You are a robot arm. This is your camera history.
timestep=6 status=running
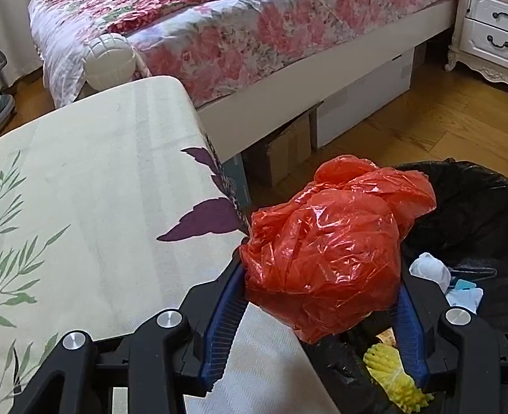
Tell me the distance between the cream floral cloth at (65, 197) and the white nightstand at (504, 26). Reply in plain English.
Taking depth into account, the cream floral cloth at (65, 197) and the white nightstand at (504, 26) are 175.6 centimetres apart.
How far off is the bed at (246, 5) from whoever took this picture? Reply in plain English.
The bed at (246, 5) has a depth from the camera of 61.8 centimetres.
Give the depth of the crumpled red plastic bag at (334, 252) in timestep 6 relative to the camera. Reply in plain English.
From where the picture was taken, the crumpled red plastic bag at (334, 252) in timestep 6 is about 9.2 centimetres away.
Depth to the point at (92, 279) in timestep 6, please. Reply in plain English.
Seen from the camera, the point at (92, 279) in timestep 6 lies at a depth of 17.5 centimetres.
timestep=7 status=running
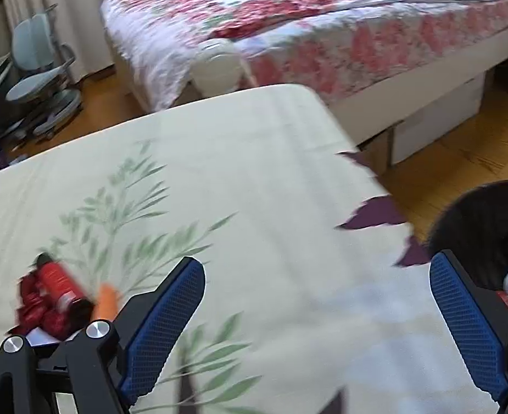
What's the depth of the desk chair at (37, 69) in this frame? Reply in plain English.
The desk chair at (37, 69) appears at a camera distance of 194.4 centimetres.
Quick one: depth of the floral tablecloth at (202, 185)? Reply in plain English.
In this image, the depth of the floral tablecloth at (202, 185) is roughly 26.2 centimetres.
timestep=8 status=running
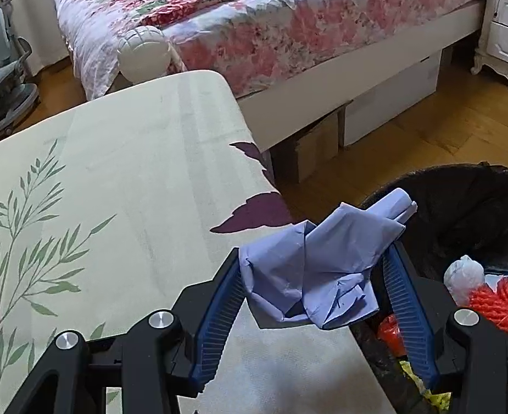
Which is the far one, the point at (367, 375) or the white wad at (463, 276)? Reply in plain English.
Ranking the point at (367, 375) and the white wad at (463, 276) by depth, the farther comes out as the white wad at (463, 276).
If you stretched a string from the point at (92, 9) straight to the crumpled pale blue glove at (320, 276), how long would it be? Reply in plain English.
A straight line from the point at (92, 9) to the crumpled pale blue glove at (320, 276) would be 102.8 centimetres long.
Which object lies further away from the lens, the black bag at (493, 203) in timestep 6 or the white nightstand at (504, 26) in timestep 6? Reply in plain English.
Out of the black bag at (493, 203) in timestep 6 and the white nightstand at (504, 26) in timestep 6, the one further from the camera is the white nightstand.
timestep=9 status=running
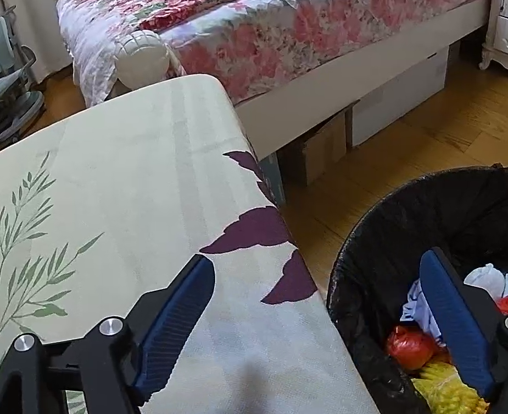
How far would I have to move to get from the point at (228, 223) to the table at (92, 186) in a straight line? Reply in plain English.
The distance separating the point at (228, 223) and the table at (92, 186) is roughly 11.9 centimetres.
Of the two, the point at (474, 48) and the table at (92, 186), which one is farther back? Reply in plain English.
Ranking the point at (474, 48) and the table at (92, 186) by depth, the farther comes out as the point at (474, 48).
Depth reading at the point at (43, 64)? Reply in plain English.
From the lens, the point at (43, 64) is about 220.1 centimetres away.
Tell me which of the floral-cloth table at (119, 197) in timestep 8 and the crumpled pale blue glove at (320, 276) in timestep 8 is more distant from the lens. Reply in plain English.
Between the floral-cloth table at (119, 197) in timestep 8 and the crumpled pale blue glove at (320, 276) in timestep 8, the one lying at greater depth is the floral-cloth table.
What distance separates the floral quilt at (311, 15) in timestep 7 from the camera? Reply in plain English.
Seen from the camera, the floral quilt at (311, 15) in timestep 7 lies at a depth of 64.4 centimetres.
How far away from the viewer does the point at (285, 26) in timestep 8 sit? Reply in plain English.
In camera coordinates, the point at (285, 26) in timestep 8 has a depth of 64.9 centimetres.
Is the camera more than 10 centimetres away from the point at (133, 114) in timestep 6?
yes
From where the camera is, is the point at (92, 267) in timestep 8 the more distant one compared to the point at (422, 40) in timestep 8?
no
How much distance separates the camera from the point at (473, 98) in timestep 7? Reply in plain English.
The point at (473, 98) in timestep 7 is at a depth of 119.4 centimetres.
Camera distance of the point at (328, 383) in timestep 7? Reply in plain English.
From where the picture was taken, the point at (328, 383) in timestep 7 is about 14.4 centimetres away.
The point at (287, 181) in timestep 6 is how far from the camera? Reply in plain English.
The camera sees the point at (287, 181) in timestep 6 at a depth of 109.1 centimetres.
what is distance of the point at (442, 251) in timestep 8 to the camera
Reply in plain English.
The distance from the camera to the point at (442, 251) in timestep 8 is 32.9 centimetres.
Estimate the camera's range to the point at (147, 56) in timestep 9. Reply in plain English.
The depth of the point at (147, 56) in timestep 9 is 46.7 centimetres.
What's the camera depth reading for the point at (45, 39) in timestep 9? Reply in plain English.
Looking through the camera, the point at (45, 39) in timestep 9 is about 208.5 centimetres away.
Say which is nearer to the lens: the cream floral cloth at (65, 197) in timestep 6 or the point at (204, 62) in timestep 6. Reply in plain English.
Between the cream floral cloth at (65, 197) in timestep 6 and the point at (204, 62) in timestep 6, the one that comes first in depth is the cream floral cloth at (65, 197) in timestep 6.
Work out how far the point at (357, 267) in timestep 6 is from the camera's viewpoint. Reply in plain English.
From where the picture was taken, the point at (357, 267) in timestep 6 is about 8.9 centimetres away.
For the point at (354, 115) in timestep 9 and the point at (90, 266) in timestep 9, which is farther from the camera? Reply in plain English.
Between the point at (90, 266) in timestep 9 and the point at (354, 115) in timestep 9, the one that lies farther from the camera is the point at (354, 115) in timestep 9.
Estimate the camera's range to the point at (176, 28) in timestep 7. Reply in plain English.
The scene depth at the point at (176, 28) in timestep 7 is 63.3 centimetres.
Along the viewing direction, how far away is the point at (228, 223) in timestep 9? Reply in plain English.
From where the picture was taken, the point at (228, 223) in timestep 9 is about 19.1 centimetres away.
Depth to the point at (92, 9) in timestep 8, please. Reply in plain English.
The range from the camera to the point at (92, 9) in timestep 8 is 78.5 centimetres.
